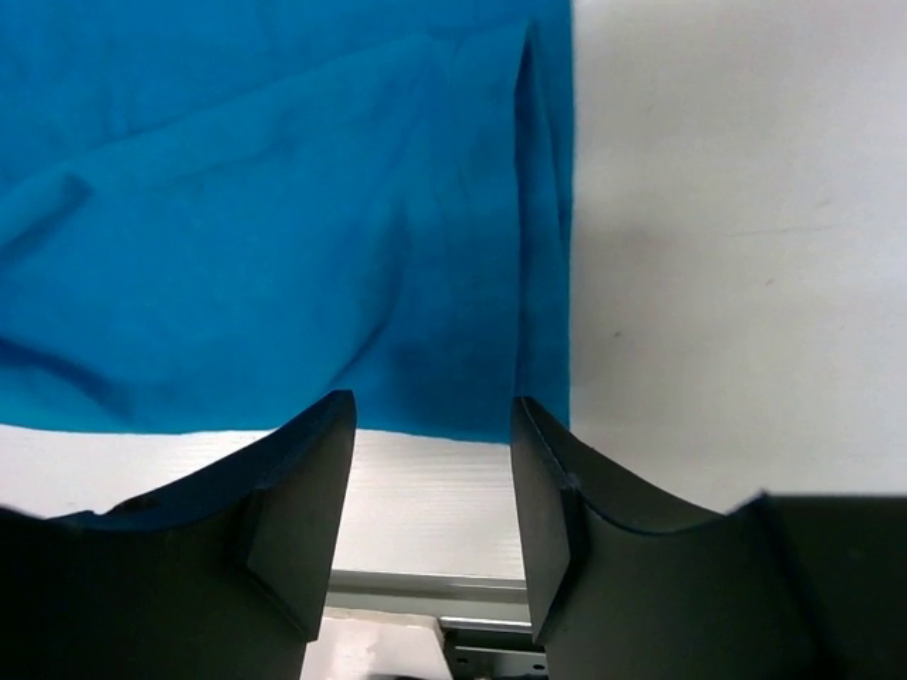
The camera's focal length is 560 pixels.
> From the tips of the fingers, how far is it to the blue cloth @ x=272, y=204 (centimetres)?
7.3 cm from the fingertips.
